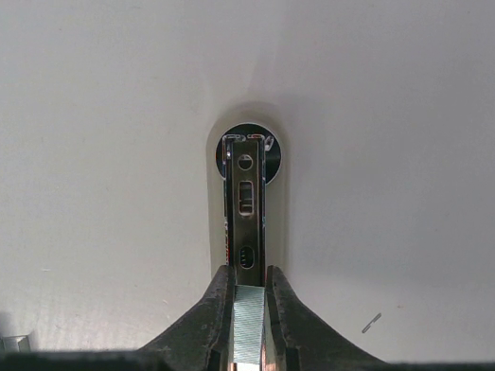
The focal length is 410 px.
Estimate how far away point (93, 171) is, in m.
0.184
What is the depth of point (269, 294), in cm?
11.3
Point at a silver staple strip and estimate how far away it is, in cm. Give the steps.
Position in the image: (248, 302)
Edges: (248, 286), (248, 362)
Size in the image = 362 - 286 = 76 px
Actual size ≈ 2.7 cm
Depth = focal length · actual size / size in the image = 410 · 2.7 / 76 = 14.6 cm
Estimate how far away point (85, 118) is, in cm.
18.1
